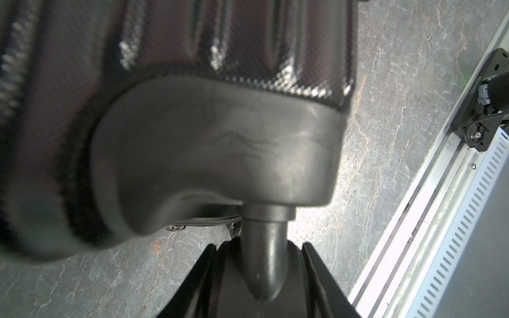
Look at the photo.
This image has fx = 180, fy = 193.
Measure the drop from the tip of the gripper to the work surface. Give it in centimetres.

16.0

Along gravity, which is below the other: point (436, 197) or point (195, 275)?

point (436, 197)

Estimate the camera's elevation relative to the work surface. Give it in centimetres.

25.9

